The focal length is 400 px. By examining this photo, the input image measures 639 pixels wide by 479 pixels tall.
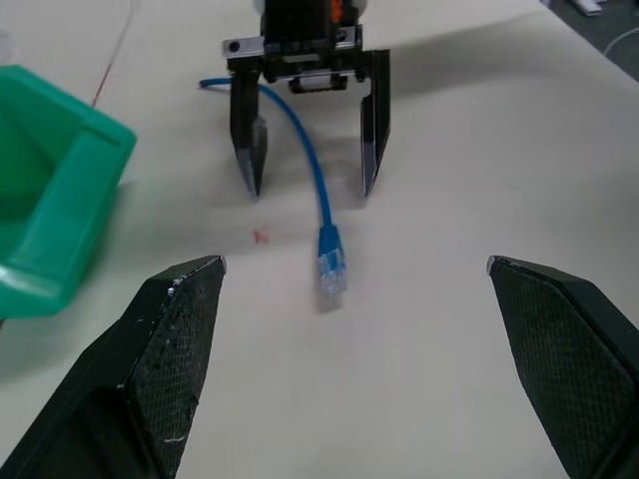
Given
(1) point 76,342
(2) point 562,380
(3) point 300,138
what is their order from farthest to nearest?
(3) point 300,138
(1) point 76,342
(2) point 562,380

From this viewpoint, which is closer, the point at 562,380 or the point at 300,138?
the point at 562,380

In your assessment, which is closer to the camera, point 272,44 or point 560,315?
point 560,315

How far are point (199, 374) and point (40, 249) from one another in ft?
0.429

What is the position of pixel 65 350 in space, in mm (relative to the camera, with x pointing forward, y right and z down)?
(173, -113, 49)

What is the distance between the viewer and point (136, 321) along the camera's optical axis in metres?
0.064

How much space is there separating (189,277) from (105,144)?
0.171m

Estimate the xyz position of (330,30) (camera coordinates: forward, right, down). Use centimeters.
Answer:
(18.9, 0.6, -10.2)

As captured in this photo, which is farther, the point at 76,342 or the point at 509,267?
the point at 76,342

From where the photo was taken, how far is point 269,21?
0.614ft

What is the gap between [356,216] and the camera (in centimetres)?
20.4

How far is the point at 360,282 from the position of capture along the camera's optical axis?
0.592 feet

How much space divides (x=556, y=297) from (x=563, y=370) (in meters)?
0.013

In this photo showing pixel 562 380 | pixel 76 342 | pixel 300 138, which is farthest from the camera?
pixel 300 138

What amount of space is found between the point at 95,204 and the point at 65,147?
4.7 centimetres

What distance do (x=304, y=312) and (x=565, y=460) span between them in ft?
0.382

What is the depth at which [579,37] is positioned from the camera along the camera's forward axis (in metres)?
0.287

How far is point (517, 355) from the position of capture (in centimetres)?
8.8

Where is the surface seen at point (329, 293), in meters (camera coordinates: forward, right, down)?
(0.179, 0.005, 0.024)

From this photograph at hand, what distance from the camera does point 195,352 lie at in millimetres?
80

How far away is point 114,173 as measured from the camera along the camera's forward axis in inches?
8.19

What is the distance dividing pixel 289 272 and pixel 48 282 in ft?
0.337

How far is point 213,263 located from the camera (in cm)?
9.3
